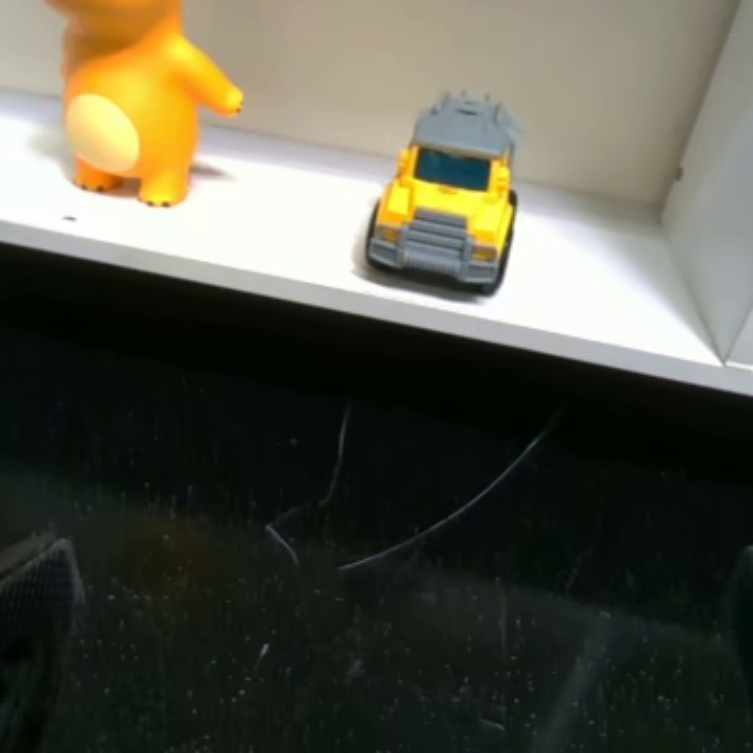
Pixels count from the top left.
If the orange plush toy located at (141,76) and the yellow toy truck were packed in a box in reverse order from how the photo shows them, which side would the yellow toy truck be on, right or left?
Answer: Left
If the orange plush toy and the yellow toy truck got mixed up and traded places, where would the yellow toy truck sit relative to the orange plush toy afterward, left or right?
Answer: Left
